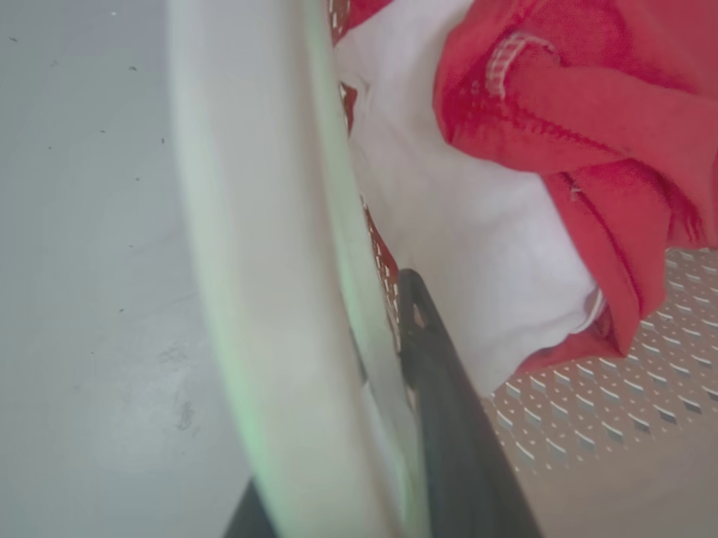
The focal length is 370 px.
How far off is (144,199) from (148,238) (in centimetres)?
2.2

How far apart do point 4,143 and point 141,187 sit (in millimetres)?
71

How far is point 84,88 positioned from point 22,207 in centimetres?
7.5

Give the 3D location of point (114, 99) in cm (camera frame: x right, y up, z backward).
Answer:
(-12.4, 8.6, -19.1)

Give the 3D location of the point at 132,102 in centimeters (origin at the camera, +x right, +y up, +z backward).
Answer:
(-11.5, 8.5, -19.2)

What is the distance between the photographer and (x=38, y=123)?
0.635ft

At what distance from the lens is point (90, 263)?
21.8 centimetres

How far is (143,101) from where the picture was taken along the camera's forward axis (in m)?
0.19

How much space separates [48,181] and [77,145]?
2.7 cm

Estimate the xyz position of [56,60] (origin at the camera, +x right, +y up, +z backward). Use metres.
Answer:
(-0.149, 0.103, -0.183)

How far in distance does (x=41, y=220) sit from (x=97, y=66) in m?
0.09

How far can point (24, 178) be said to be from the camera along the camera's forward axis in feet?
0.67

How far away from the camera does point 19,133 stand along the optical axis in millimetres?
195

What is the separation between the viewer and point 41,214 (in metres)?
0.21

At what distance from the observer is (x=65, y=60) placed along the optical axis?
18.4 centimetres

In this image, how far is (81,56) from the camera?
0.602 ft

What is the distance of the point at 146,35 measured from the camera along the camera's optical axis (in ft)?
0.60
